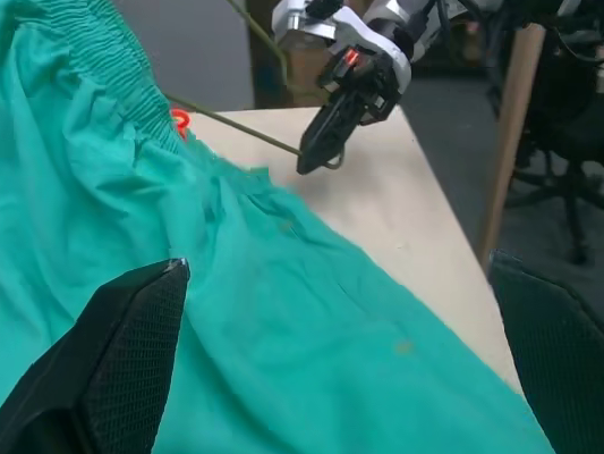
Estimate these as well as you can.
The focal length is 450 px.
The surface at 176,320 has a depth from the camera of 96 mm.
The estimated depth of the surface at 59,368 from the camera is 62 mm.
Between the surface at 102,369 and the surface at 398,276, the one that lies farther from the camera is the surface at 398,276.
